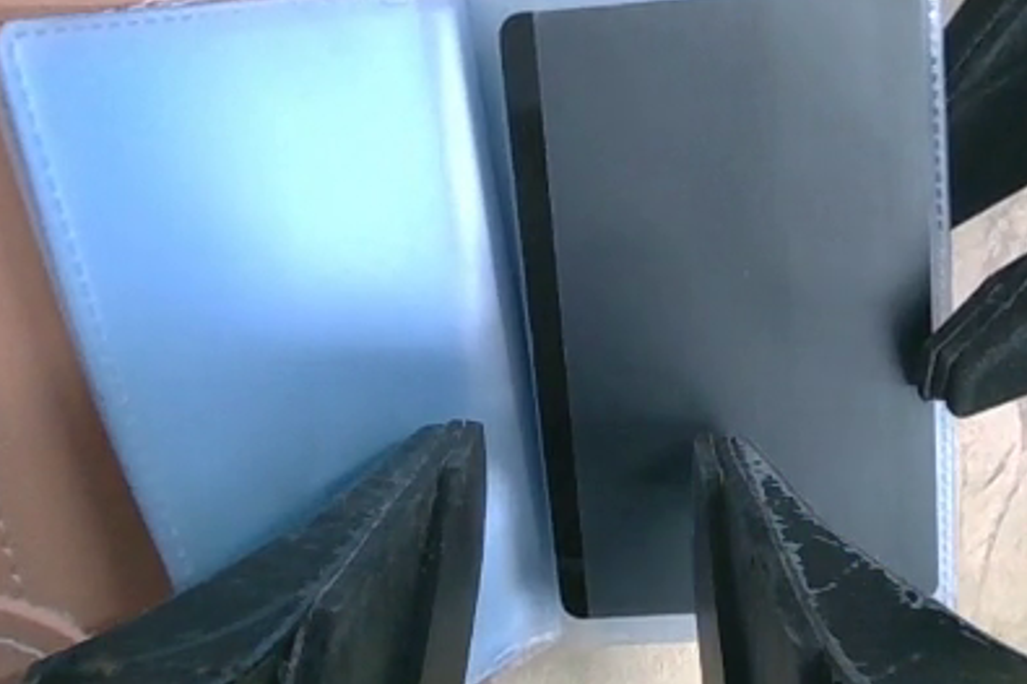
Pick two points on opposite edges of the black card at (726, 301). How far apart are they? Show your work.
Actual span: about 5.4 cm
Edges: (528, 319), (932, 284)
Span in the image = sqrt((932 - 528)^2 + (319 - 284)^2) = 406 px
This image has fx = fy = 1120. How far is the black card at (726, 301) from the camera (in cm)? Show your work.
Distance from the camera = focal length * actual span / span in the image = 1120 * 5.4 / 406 = 14.9 cm
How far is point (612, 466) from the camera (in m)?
0.15
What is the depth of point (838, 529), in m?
0.15
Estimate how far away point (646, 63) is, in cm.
14.3
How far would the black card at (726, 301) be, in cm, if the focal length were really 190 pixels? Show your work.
Distance from the camera = focal length * actual span / span in the image = 190 * 5.4 / 406 = 2.5 cm
